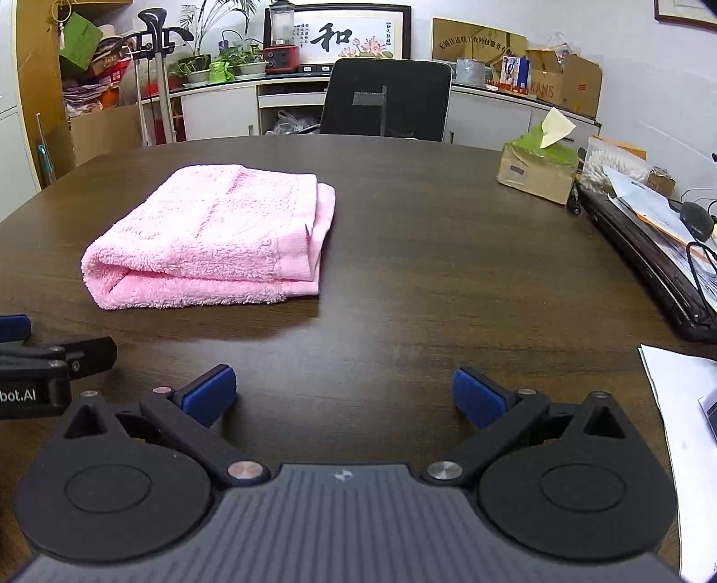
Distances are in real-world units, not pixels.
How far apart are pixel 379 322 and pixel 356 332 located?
0.01 metres

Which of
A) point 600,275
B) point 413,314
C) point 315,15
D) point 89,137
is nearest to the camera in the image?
point 413,314

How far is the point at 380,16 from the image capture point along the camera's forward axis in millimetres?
1422

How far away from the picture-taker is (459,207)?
308 mm

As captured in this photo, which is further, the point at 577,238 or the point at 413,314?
the point at 577,238

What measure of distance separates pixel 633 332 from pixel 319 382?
0.711ft

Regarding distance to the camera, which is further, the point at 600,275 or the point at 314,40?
the point at 314,40

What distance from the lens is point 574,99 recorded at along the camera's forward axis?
3.889 ft

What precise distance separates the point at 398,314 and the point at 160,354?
13.6 centimetres

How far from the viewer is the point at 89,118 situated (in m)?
1.03

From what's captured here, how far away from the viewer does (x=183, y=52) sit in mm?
1385

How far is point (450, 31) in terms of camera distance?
1.43 m

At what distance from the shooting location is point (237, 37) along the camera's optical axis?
1448 mm

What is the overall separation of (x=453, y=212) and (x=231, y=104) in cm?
143.9

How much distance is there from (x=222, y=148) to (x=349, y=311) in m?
0.42

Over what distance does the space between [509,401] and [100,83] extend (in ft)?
7.93

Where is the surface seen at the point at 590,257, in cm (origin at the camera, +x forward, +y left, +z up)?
(25.2, -21.1, 3.1)

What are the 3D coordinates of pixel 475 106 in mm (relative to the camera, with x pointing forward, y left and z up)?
(1264, -519, 812)

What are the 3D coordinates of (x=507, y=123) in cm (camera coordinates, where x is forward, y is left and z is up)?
(128.2, -67.7, 75.5)

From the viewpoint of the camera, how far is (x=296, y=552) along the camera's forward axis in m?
0.04

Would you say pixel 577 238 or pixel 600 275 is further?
pixel 577 238

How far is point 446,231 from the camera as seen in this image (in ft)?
0.88

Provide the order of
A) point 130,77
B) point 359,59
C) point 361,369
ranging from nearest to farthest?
point 361,369 < point 359,59 < point 130,77
